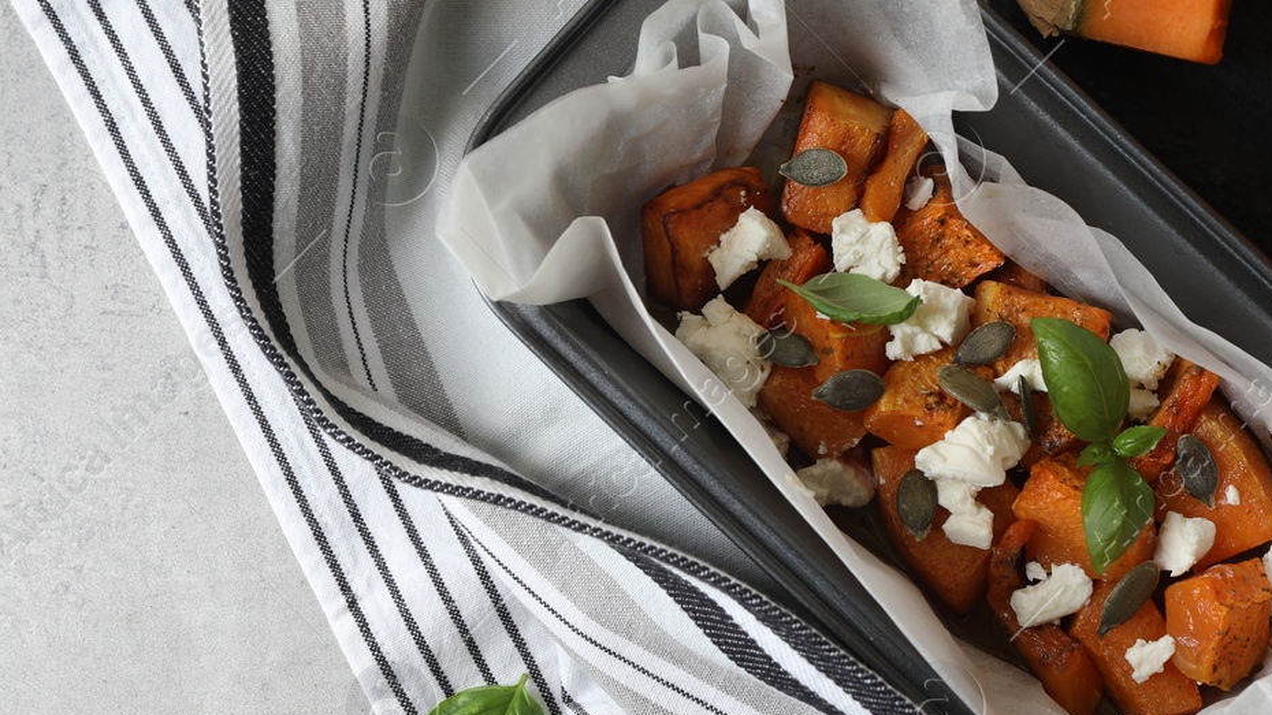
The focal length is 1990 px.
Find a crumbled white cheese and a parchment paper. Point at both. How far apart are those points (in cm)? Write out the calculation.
Crumbled white cheese: at (973, 473), depth ≈ 50.0 cm
Parchment paper: at (929, 55), depth ≈ 52.0 cm
Difference in the image plane ≈ 10.9 cm
Depth difference = 52.0 - 50.0 = 2.0 cm
Straight-line distance = √(difference in the image plane² + depth difference²) = √(10.9² + 2.0²) = 11.1 cm
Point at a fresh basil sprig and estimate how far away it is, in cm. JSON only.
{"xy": [1100, 431], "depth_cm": 49.2}
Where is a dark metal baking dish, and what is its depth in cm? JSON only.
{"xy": [1186, 267], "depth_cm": 50.4}
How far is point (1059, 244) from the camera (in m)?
0.510
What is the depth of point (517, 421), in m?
0.585
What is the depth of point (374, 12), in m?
0.567
